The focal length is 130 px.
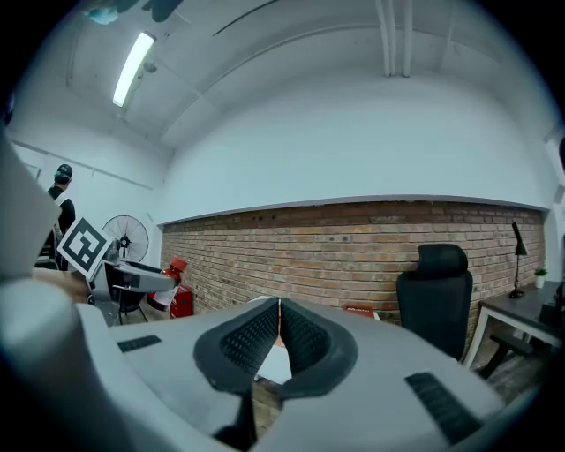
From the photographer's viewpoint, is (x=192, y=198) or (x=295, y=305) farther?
(x=192, y=198)

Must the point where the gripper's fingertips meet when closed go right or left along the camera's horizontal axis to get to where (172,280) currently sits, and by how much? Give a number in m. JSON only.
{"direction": "left", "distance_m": 0.188}

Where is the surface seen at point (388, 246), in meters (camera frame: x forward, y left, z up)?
(0.652, -0.613, -0.113)

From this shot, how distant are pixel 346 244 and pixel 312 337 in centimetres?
78.8

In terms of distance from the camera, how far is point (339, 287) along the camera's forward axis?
733 mm

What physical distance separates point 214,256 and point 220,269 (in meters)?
0.160

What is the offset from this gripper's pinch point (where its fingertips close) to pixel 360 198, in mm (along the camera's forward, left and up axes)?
(567, -438, 215)

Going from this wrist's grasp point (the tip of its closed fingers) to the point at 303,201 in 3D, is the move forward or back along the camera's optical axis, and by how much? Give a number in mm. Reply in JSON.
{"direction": "forward", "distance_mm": 697}

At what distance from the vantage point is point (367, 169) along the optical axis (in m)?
0.633

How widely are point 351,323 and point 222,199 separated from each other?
3.966ft

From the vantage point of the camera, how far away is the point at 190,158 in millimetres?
1647

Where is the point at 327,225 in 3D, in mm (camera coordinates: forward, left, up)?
(834, -289, 11)

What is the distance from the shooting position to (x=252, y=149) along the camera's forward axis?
1031mm

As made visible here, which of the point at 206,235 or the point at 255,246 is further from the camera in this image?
the point at 206,235

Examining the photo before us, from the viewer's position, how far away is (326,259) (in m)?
0.802

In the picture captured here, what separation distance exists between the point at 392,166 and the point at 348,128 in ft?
1.256

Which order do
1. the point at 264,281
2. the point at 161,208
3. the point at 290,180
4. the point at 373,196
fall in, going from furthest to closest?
the point at 161,208, the point at 264,281, the point at 290,180, the point at 373,196

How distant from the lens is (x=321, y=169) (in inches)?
29.50

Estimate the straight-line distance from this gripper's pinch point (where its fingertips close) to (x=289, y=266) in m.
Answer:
0.820

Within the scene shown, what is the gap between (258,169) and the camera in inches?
37.98

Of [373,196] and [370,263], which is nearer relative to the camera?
[373,196]

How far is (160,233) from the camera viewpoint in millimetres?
2009

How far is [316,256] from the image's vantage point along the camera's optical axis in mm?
830

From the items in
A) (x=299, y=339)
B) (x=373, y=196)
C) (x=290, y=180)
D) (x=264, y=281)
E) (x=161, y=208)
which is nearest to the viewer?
(x=299, y=339)

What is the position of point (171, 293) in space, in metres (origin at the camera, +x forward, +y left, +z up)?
(0.181, 0.198, -0.118)

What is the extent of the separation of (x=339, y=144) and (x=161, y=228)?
9.939ft

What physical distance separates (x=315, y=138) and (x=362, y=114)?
38.7cm
